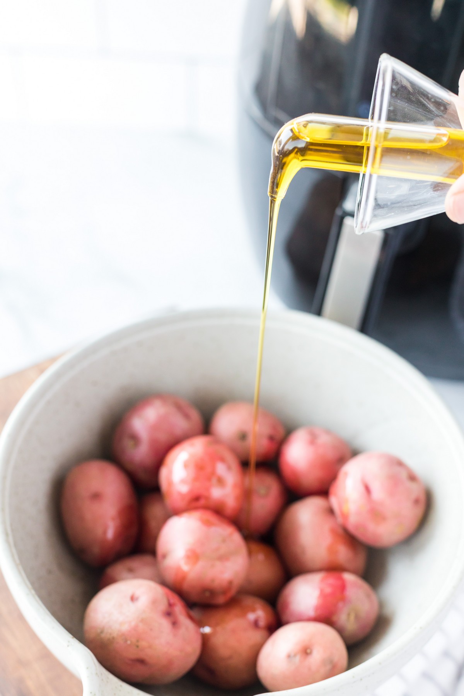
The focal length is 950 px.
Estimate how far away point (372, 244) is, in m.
0.481
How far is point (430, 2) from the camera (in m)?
0.450
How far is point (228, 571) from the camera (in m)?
0.450
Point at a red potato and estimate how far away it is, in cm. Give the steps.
Location: (142, 633)
Edges: (89, 605), (196, 659)
Size in the image = √((196 − 89)² + (659 − 605)²) = 120 px
Real size ≈ 5.3 cm
Depth = focal length × real size ÷ size in the image = 950 × 5.3 ÷ 120 = 42.0 cm
